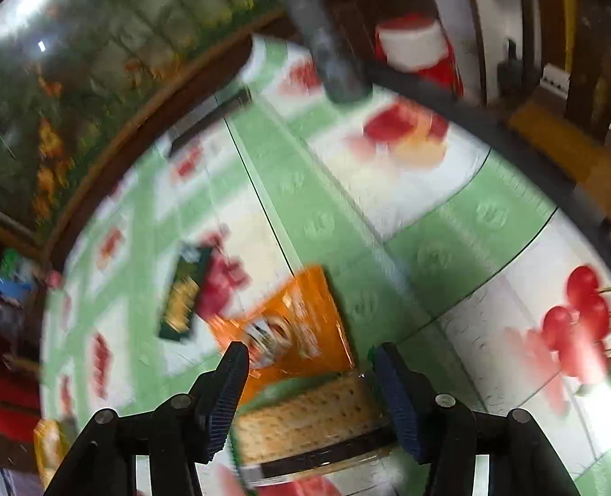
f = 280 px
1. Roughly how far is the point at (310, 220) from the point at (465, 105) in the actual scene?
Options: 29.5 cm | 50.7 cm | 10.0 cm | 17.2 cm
17.2 cm
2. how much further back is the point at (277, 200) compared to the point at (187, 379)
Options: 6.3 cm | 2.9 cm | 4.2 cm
4.2 cm
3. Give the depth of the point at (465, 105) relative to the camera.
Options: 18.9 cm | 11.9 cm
18.9 cm
